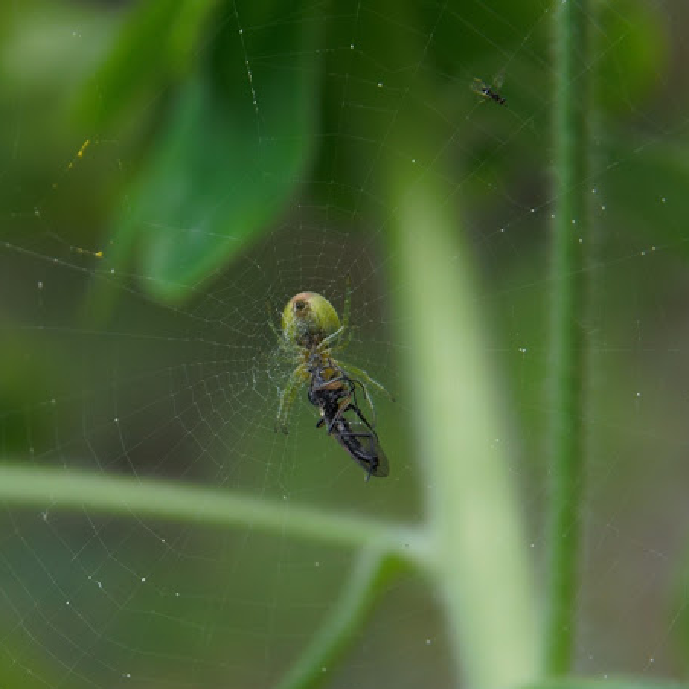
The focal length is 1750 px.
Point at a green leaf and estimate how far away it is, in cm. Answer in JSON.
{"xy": [224, 159], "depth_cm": 14.4}
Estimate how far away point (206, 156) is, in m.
0.145
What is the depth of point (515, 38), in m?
0.144
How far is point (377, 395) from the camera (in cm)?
16.9
